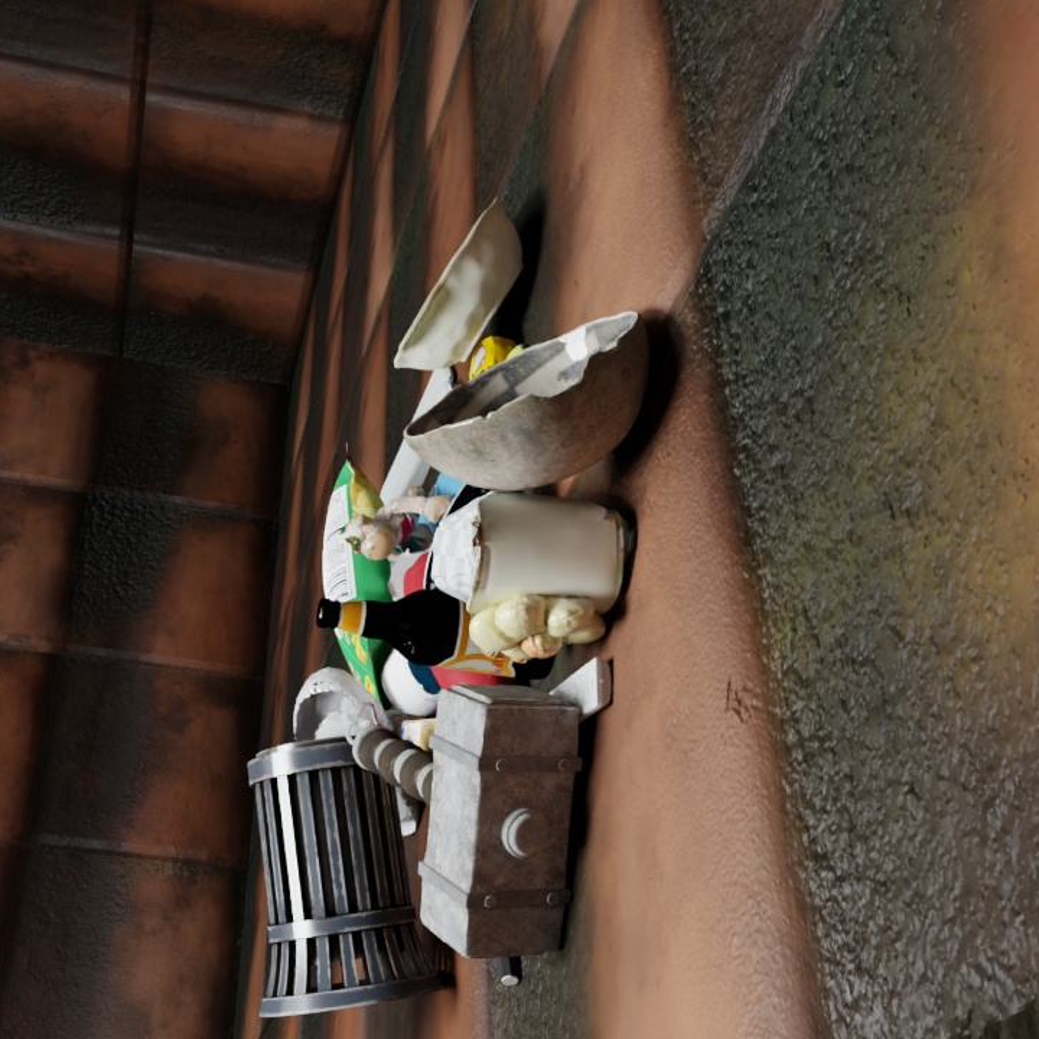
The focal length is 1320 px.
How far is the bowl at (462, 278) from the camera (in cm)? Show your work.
Endpoints: (499, 199), (397, 369)
True span ≈ 19.3 cm
Span in pixels = √((499 - 397)² + (369 - 199)²) = 198 px
Distance from the camera = focal length · true span / span in pixels = 1320 · 19.3 / 198 = 128.7 cm
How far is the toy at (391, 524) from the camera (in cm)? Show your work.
Endpoints: (350, 547), (452, 501)
True span ≈ 10.8 cm
Span in pixels = √((452 - 350)² + (547 - 501)²) = 112 px
Distance from the camera = focal length · true span / span in pixels = 1320 · 10.8 / 112 = 127.3 cm
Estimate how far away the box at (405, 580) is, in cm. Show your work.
Endpoints: (401, 552), (412, 715)
True span ≈ 15.8 cm
Span in pixels = √((412 - 401)² + (715 - 552)²) = 163 px
Distance from the camera = focal length · true span / span in pixels = 1320 · 15.8 / 163 = 128.0 cm
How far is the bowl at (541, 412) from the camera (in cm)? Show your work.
Endpoints: (413, 449), (645, 324)
True span ≈ 18.1 cm
Span in pixels = √((645 - 413)² + (449 - 324)²) = 264 px
Distance from the camera = focal length · true span / span in pixels = 1320 · 18.1 / 264 = 90.5 cm
